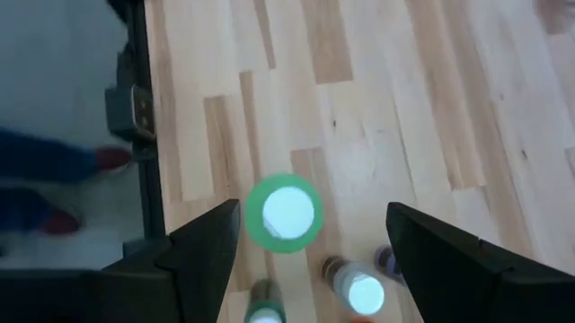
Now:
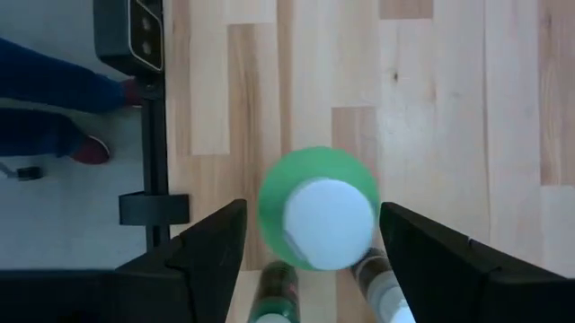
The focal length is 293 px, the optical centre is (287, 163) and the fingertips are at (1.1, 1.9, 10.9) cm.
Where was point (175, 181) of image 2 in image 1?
[170, 224]
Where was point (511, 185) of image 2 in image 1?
[431, 193]
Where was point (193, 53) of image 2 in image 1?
[178, 121]
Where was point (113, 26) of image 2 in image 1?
[121, 108]
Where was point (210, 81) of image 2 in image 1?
[194, 141]
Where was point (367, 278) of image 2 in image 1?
[332, 276]
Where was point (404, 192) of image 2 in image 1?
[354, 208]
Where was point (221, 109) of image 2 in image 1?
[204, 161]
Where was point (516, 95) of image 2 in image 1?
[421, 127]
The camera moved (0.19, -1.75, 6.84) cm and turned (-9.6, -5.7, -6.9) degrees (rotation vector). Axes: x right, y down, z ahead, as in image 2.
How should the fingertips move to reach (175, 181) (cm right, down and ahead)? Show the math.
Same point in image 1: (170, 224)
Lens distortion: small
With the camera's turn undone = (170, 224) rotated by (9.6, 5.7, 6.9) degrees = (201, 161)
Parallax in x = 201 - 175 = 26 px
Pixels from centre = 201 - 287 = -86 px
Depth = (focal length · move right - pixels from centre · move ahead) / parallax = (293 · 0.19 - (-86) · 6.84) / 26 = (55.67 - (-588.24)) / 26 = 643.91 / 26 = 24.8 cm
Right of the camera = (x - centre x) · depth / focal length = (175 - 287) · 24.8 / 293 = -9.5 cm
Down from the camera = (y - centre y) · depth / focal length = (181 - 163) · 24.8 / 293 = 1.5 cm
From the fingertips = (right, down, depth) - fingertips = (-9.5, 1.5, 24.8) - (1.1, 1.9, 10.9) = (-10.6, -0.4, 13.9) cm
Between the fingers? no
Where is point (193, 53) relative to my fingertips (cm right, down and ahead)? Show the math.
Same point in image 1: (178, 121)
Lens distortion: small
With the camera's turn undone = (178, 121) rotated by (9.6, 5.7, 6.9) degrees = (215, 60)
Parallax in x = 215 - 193 = 22 px
Pixels from centre = 215 - 287 = -72 px
Depth = (focal length · move right - pixels from centre · move ahead) / parallax = (293 · 0.19 - (-72) · 6.84) / 22 = (55.67 - (-492.48)) / 22 = 548.15 / 22 = 24.9 cm
Right of the camera = (x - centre x) · depth / focal length = (193 - 287) · 24.9 / 293 = -8.0 cm
Down from the camera = (y - centre y) · depth / focal length = (53 - 163) · 24.9 / 293 = -9.3 cm
From the fingertips = (right, down, depth) - fingertips = (-8.0, -9.3, 24.9) - (1.1, 1.9, 10.9) = (-9.1, -11.2, 14.0) cm
Between the fingers? no
